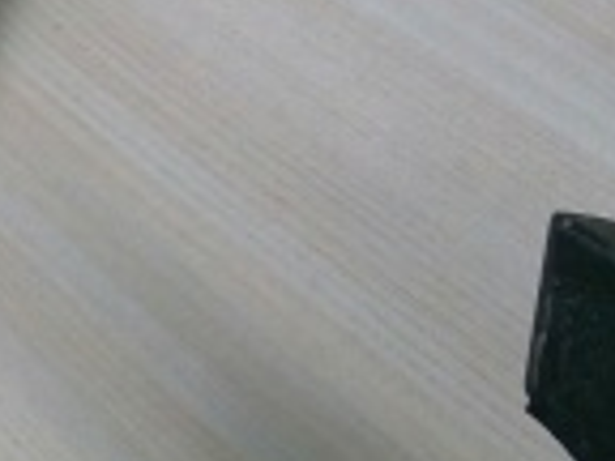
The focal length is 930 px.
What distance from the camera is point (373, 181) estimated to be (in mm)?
176

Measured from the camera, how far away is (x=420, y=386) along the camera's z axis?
164 millimetres

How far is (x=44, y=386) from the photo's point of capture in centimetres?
16.6

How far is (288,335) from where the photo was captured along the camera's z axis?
16.7 centimetres

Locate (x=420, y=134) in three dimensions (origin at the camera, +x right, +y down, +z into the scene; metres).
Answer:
(0.020, -0.018, 0.179)

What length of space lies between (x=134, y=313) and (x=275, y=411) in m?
0.03

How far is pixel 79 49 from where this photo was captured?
0.19 metres

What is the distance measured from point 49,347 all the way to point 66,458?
0.068 ft

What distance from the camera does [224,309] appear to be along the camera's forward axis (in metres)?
0.17

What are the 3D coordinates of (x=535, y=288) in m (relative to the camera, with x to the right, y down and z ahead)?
(0.038, 0.010, 0.169)

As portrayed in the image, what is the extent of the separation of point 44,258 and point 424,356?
0.07m

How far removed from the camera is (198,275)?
17.1 centimetres

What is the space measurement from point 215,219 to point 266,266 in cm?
1.3

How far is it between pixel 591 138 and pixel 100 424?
0.332 feet

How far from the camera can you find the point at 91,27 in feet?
0.62

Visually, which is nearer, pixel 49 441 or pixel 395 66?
pixel 49 441

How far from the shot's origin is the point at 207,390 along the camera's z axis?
0.540ft

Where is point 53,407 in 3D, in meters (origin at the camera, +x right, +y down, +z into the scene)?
(-0.046, 0.032, 0.164)

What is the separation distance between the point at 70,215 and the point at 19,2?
2.04 inches
